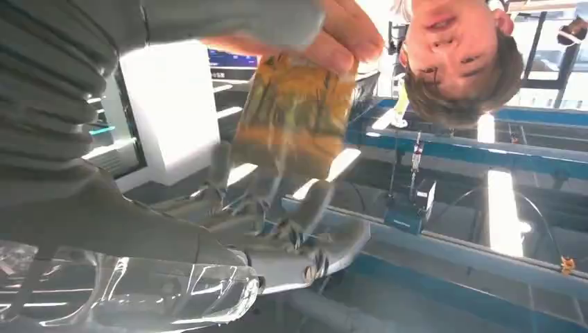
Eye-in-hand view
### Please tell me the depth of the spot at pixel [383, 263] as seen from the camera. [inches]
83.7in or so.

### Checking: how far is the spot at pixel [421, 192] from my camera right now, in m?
It's 1.925m away.

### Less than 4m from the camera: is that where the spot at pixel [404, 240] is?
Yep

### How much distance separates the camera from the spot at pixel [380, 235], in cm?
Roughly 229.0cm.

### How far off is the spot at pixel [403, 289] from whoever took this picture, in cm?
Its depth is about 209.2cm.

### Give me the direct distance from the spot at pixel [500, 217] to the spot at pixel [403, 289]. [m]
Just about 0.953m.

